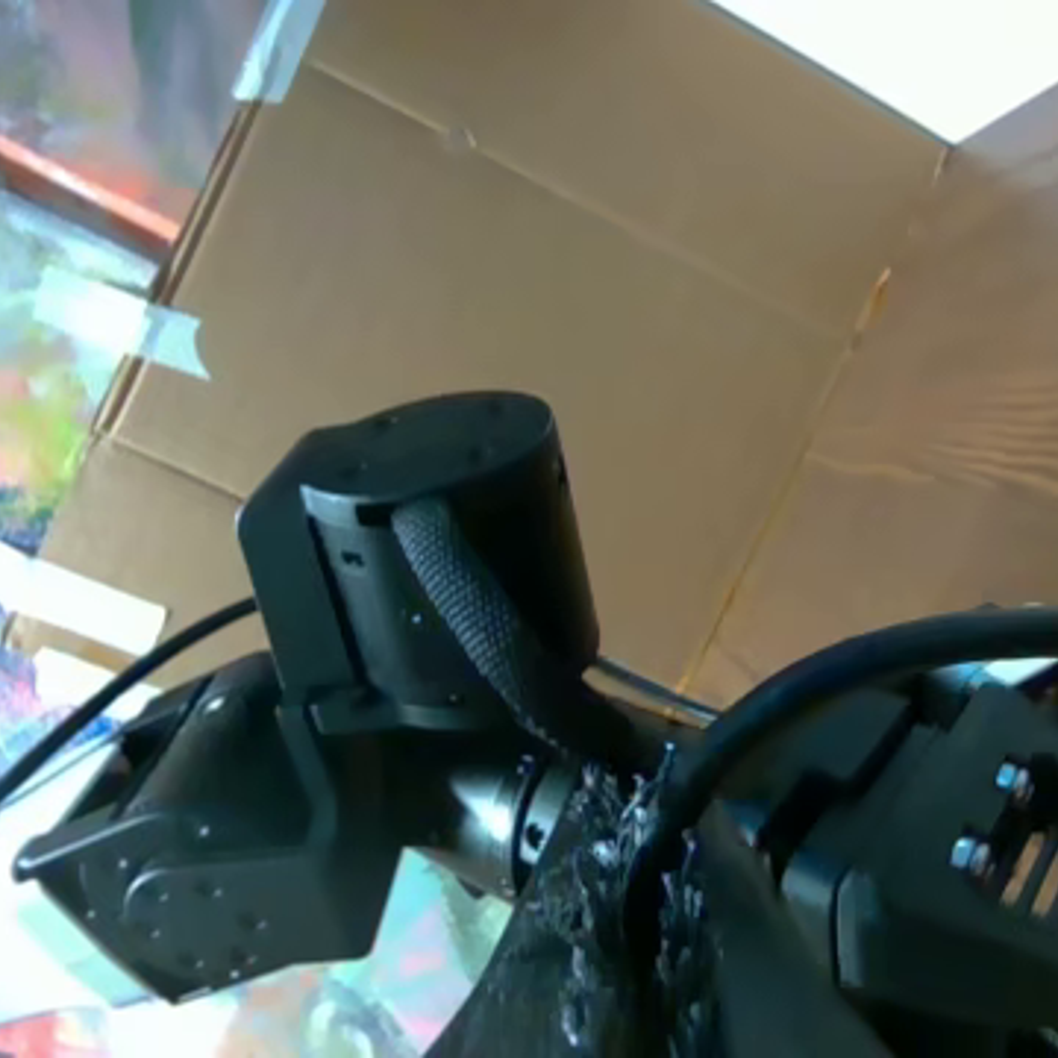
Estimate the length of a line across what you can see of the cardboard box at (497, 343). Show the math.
Actual size ≈ 59.5 cm
Opposite edges: (202, 202), (785, 482)
Apparent size = √((785 - 202)² + (482 - 202)²) = 647 px
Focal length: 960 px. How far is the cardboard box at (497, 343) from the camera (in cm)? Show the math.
Depth = focal length · actual size / apparent size = 960 · 59.5 / 647 = 88.3 cm
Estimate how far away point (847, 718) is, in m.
0.17
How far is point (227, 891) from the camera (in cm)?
20.8
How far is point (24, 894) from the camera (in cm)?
21.5
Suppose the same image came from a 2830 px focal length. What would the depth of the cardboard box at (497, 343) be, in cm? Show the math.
Depth = focal length · actual size / apparent size = 2830 · 59.5 / 647 = 260.3 cm
